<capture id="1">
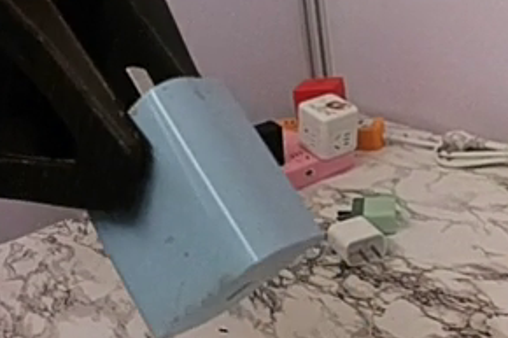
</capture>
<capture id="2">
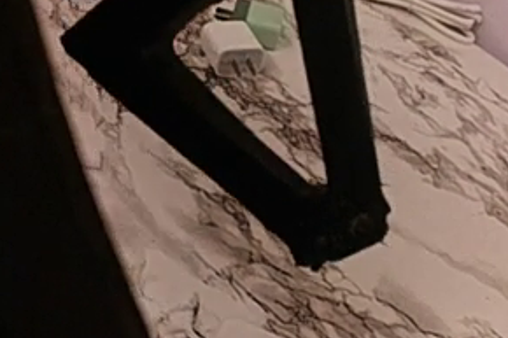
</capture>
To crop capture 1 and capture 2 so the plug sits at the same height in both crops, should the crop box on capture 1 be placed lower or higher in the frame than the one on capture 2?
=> lower
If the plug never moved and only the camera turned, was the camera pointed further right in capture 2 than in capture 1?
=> yes
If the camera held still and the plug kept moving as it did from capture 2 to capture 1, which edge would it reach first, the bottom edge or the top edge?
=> the bottom edge
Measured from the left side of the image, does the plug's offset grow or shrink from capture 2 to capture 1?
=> grow
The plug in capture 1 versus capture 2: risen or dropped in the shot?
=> dropped
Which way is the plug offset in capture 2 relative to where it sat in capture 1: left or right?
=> left
